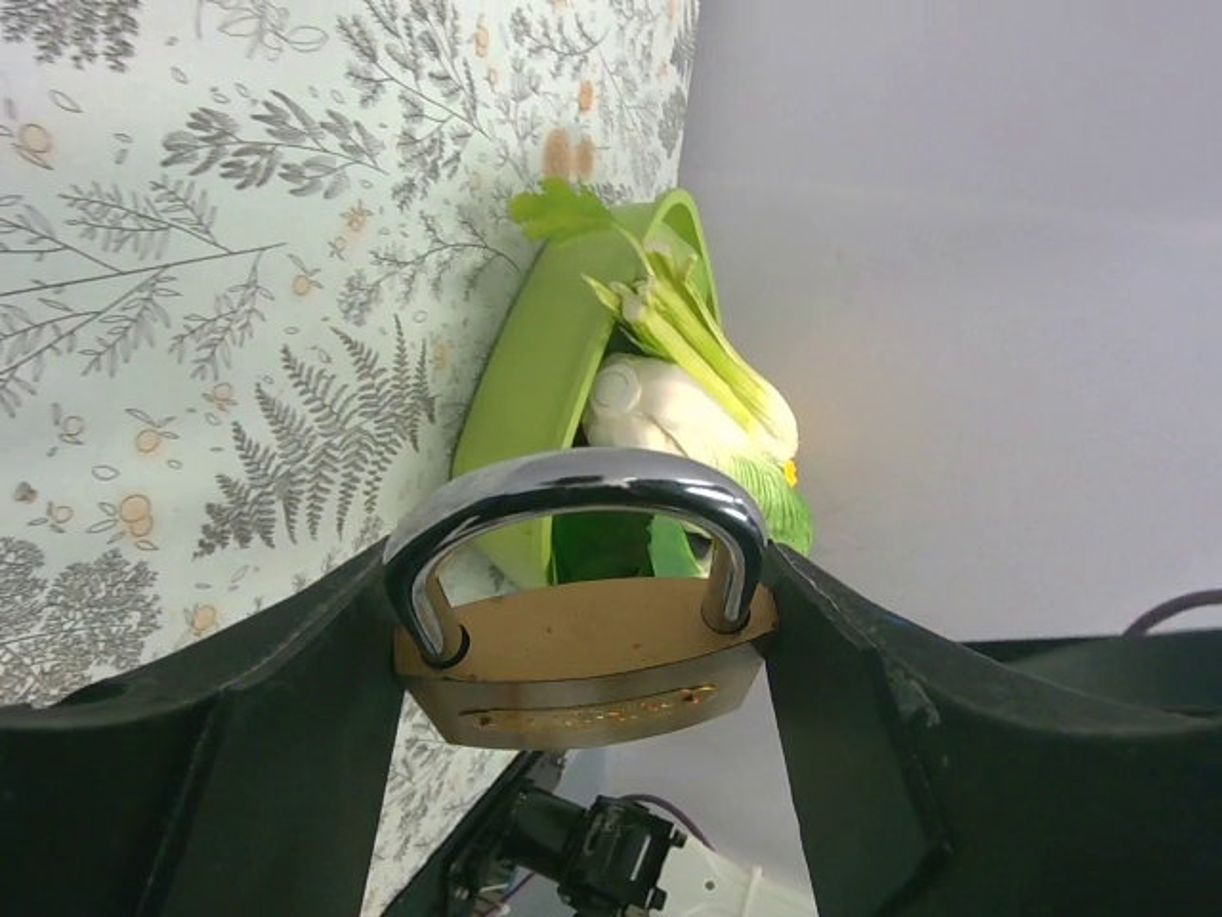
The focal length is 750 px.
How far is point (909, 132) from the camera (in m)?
0.64
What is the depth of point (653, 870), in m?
0.56
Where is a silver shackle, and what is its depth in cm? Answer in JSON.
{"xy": [510, 491], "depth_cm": 9.6}
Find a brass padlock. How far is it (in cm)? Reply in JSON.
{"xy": [608, 660], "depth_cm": 12.4}
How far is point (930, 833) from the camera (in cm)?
6.9
